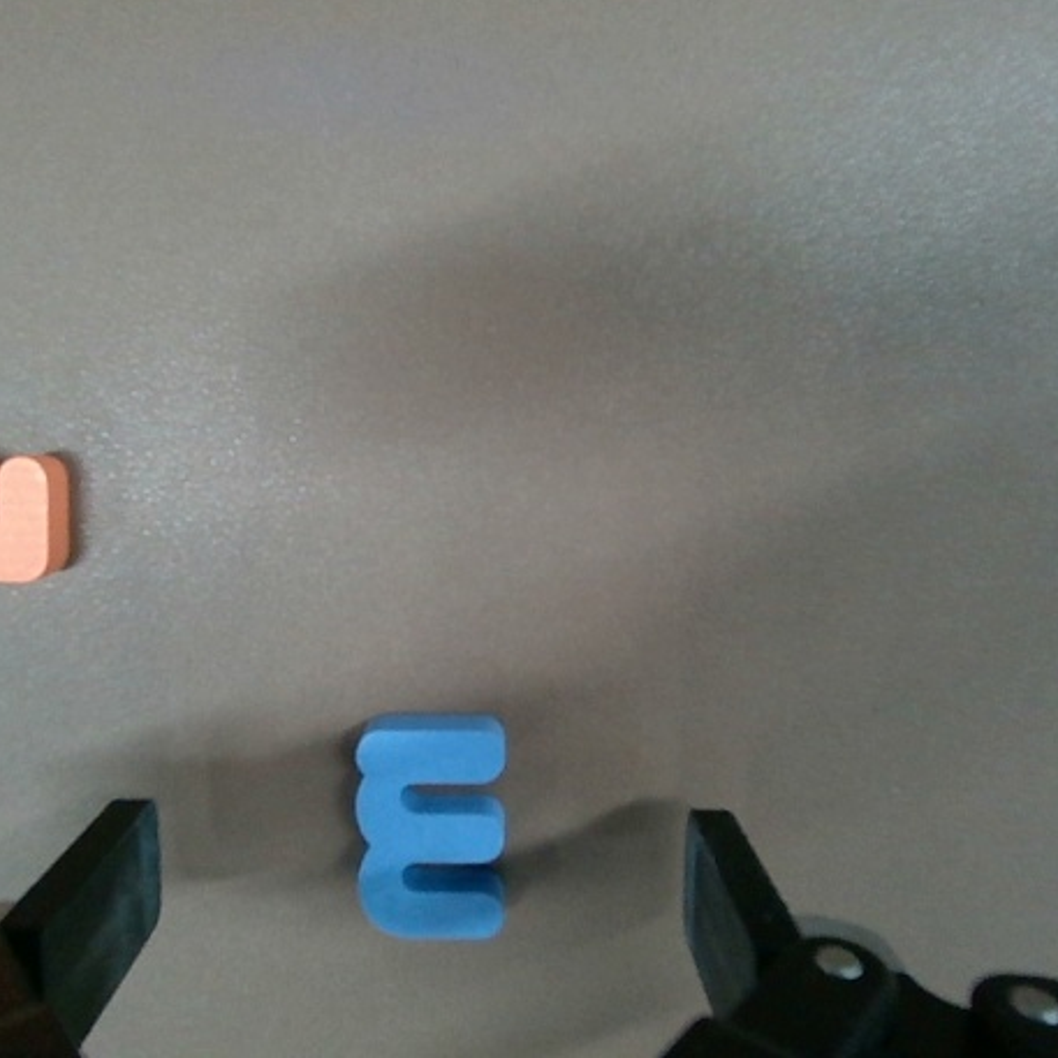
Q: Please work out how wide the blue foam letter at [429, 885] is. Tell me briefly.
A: Probably around 2.4 cm.
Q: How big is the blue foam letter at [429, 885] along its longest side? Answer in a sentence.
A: It measures roughly 3.8 cm.
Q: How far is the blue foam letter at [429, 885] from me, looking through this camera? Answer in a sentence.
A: That's 15.0 cm.
